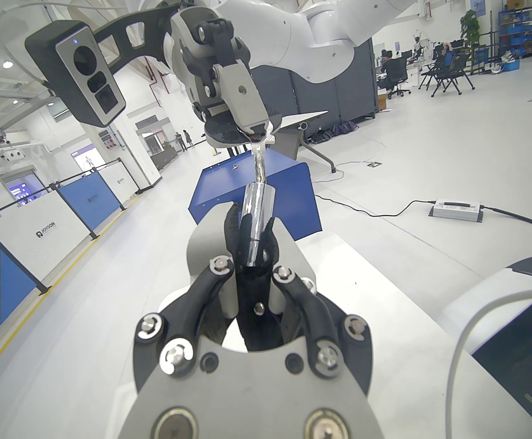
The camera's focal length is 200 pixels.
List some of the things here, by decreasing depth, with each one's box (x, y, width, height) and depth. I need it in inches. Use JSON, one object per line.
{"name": "white table", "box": [407, 59, 27, 27], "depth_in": 202.8}
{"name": "black office chair", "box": [386, 57, 25, 42], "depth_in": 199.6}
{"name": "white partition panel", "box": [99, 162, 39, 42], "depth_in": 196.3}
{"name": "black folding chair", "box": [418, 55, 27, 36], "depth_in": 162.0}
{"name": "blue partition panel", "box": [58, 173, 61, 57], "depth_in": 154.0}
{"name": "black folding chair", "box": [431, 53, 44, 44], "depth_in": 145.9}
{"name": "white table", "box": [270, 111, 65, 61], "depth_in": 93.9}
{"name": "blue box", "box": [189, 148, 133, 92], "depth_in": 26.6}
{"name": "white table", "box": [106, 232, 426, 207], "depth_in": 11.8}

